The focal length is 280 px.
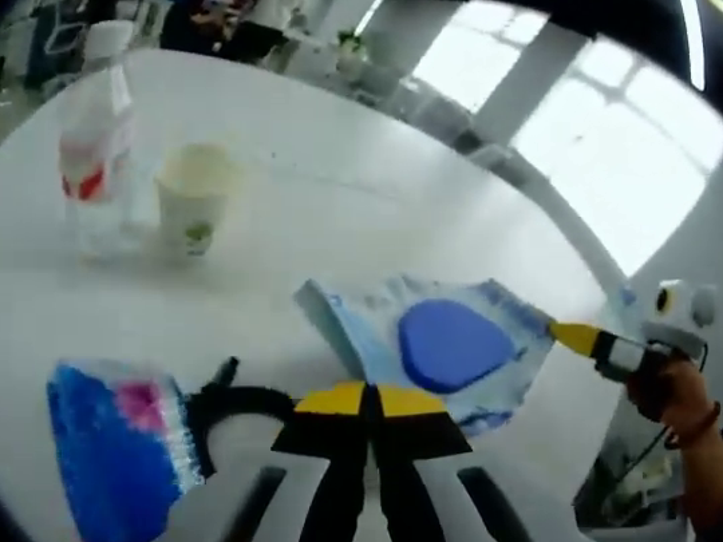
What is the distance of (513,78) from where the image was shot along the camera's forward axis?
86.67 inches

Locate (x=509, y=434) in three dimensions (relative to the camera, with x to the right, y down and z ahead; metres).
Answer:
(0.165, 0.186, 0.251)

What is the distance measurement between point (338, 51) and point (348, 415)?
10.695 feet

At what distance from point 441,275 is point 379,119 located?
0.68 metres

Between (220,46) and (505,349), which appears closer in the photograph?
(505,349)

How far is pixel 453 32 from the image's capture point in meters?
2.86

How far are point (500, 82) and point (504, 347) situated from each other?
10.935ft

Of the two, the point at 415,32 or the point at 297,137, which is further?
the point at 415,32

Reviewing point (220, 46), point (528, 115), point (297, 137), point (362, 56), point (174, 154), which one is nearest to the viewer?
point (174, 154)

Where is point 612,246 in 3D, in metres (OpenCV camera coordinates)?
(1.906, -0.165, 1.531)

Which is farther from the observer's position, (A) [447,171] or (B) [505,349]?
(A) [447,171]

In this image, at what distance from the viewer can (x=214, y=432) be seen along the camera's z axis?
141 mm

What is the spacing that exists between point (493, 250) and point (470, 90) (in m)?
3.18

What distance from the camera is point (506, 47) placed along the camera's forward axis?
7.232ft

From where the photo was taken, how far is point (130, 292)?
0.16 metres

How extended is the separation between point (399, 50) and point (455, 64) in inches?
58.46

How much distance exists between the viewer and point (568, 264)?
1.00m

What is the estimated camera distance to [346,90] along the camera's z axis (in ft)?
8.24

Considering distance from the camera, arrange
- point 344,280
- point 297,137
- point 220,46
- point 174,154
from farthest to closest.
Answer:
point 220,46 > point 297,137 > point 344,280 > point 174,154

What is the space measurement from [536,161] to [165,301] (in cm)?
282.6

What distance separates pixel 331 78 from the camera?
2473 mm

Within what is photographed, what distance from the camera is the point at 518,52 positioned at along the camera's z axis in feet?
6.86

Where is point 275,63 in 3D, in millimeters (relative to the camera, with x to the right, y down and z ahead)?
(-916, -2143, 2284)
